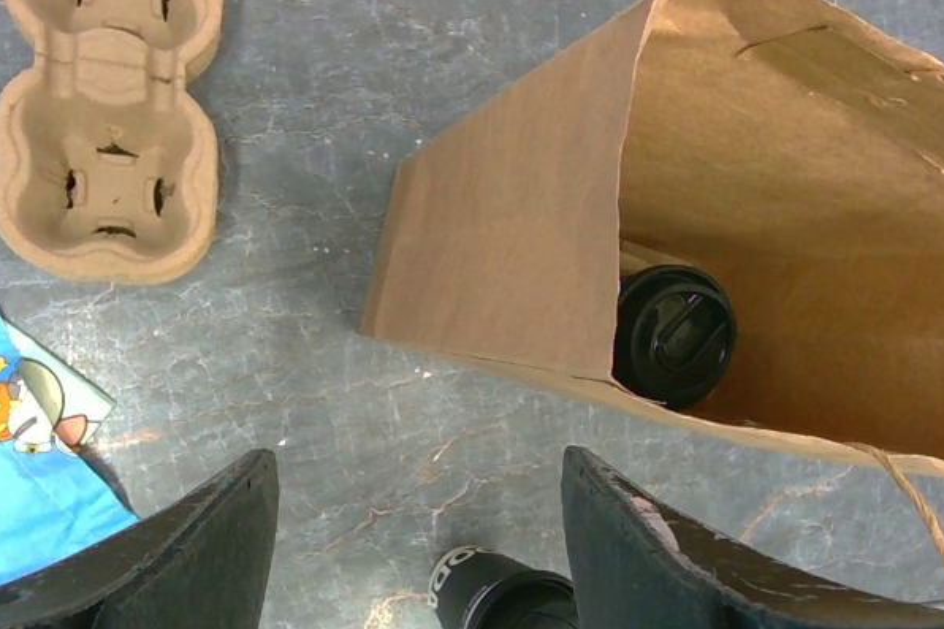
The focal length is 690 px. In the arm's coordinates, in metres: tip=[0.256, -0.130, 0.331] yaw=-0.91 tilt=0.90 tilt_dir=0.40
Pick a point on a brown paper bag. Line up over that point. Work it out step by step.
Brown paper bag: at (738, 135)
Going straight down, the gripper lands at: (271, 394)
Offset right in the image ≈ 0.183 m
Offset up in the image ≈ 0.121 m
Image right, in the arm's axes = (cos(yaw), sin(yaw)) = (cos(-0.91), sin(-0.91)) = (0.614, -0.790)
Image up, in the arm's axes = (-sin(yaw), cos(yaw)) = (0.790, 0.614)
Move = offset right × image right + offset up × image up = 0.183 × (0.614, -0.790) + 0.121 × (0.790, 0.614) = (0.208, -0.070) m
Goal = tip + move = (0.256, -0.130) + (0.208, -0.070) = (0.464, -0.200) m
Length of the move = √(0.208² + (-0.070)²) = 0.219 m
Lined up before moving (within 0.02 m)? 0.219 ≥ 0.02, so no
